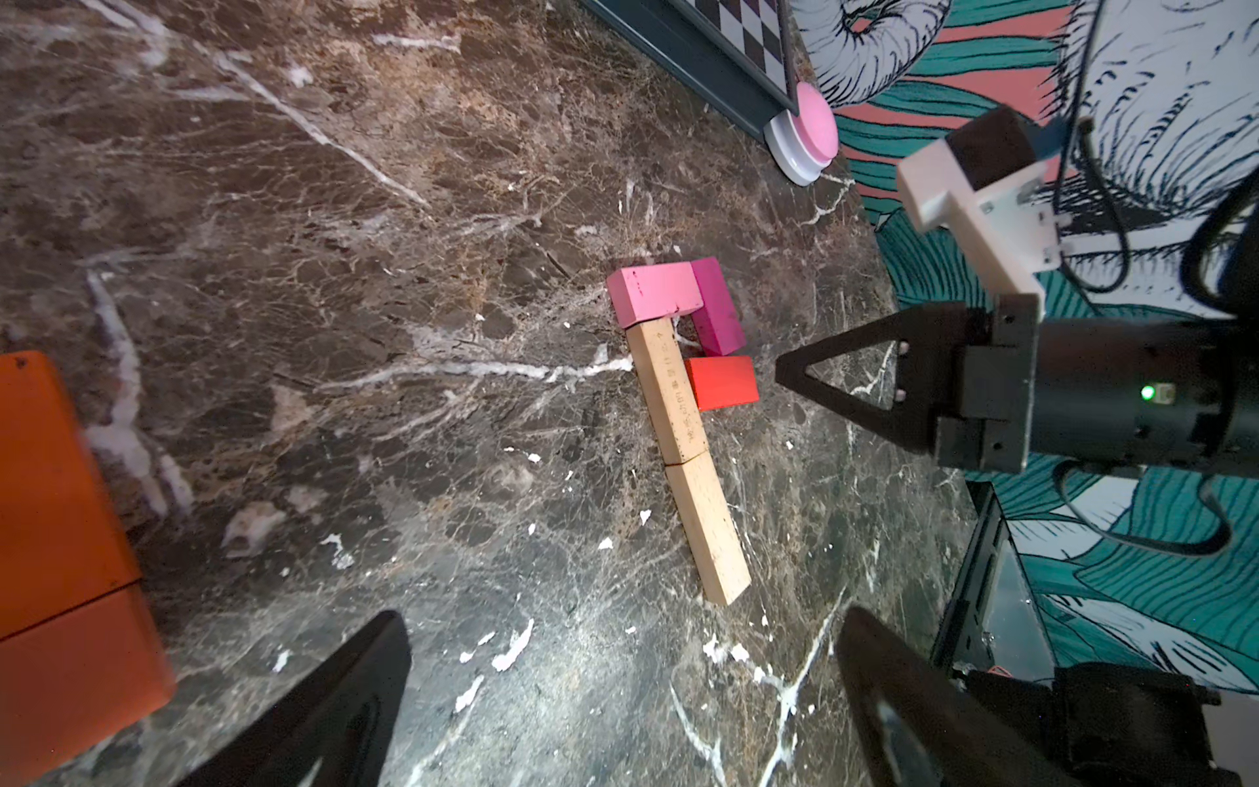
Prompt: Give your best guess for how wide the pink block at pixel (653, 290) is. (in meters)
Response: 0.029 meters

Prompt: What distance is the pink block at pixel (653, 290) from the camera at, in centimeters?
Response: Around 25.3 centimeters.

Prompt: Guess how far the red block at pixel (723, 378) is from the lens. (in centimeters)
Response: About 27.2 centimeters from the camera.

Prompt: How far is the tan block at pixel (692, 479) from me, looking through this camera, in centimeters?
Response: Somewhere near 24.1 centimeters.

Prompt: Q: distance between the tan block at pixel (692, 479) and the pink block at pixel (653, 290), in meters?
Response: I get 0.102 meters.

